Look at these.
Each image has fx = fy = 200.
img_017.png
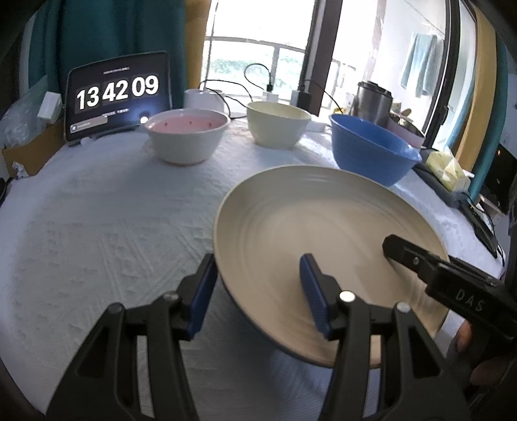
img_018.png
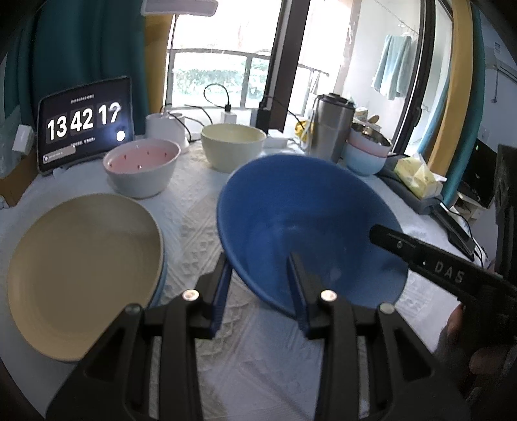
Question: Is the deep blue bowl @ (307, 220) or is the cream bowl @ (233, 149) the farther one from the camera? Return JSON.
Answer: {"result": "cream bowl"}

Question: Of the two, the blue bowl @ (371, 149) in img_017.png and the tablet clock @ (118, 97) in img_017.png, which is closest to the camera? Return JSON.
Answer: {"result": "blue bowl"}

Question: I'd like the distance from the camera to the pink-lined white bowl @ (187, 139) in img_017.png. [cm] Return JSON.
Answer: {"result_cm": 20.7}

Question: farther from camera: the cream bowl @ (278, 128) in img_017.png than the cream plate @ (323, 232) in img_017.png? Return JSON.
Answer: {"result": true}

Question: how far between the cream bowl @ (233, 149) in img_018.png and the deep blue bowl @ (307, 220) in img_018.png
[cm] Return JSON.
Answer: {"result_cm": 16.6}

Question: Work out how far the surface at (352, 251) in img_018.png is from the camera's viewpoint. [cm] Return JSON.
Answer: {"result_cm": 18.4}

